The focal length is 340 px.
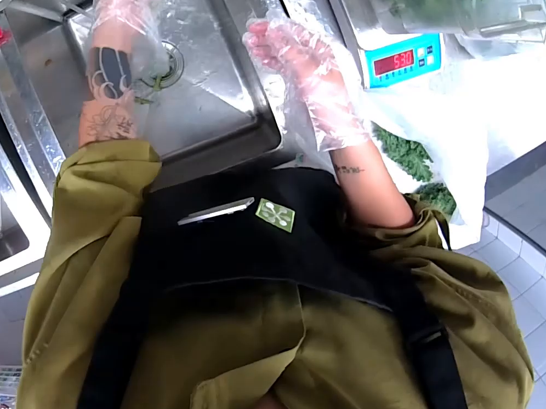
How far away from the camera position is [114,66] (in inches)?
12.59

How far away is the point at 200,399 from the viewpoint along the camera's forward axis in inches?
5.60

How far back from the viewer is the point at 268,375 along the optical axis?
0.181 m

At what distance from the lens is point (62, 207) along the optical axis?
0.957ft

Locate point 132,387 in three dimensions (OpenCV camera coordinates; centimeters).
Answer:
(-8.2, 11.9, 18.0)

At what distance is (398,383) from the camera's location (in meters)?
0.182

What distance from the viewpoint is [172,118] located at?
2.550 feet

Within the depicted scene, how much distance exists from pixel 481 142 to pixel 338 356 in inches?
20.41

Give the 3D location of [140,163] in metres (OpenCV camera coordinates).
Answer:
(-0.150, -0.047, 0.363)

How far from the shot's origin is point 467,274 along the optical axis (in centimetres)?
29.6

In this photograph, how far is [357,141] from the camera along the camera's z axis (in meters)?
0.315

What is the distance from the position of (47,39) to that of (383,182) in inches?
26.77

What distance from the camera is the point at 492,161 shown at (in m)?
0.616

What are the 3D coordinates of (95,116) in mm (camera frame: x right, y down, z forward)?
(-183, -94, 313)
